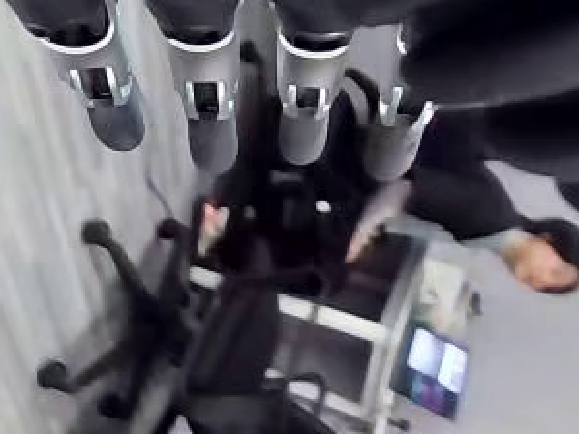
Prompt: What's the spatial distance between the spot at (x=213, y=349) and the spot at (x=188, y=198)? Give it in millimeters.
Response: 586 mm

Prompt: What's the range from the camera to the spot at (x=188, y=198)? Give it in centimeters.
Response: 164.8 cm

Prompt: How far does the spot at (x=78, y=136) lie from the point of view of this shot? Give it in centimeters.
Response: 118.9 cm

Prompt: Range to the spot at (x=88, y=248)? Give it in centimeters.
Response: 130.0 cm

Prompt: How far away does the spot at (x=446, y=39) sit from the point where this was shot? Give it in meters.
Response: 0.072 m

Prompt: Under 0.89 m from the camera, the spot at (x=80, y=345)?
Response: no

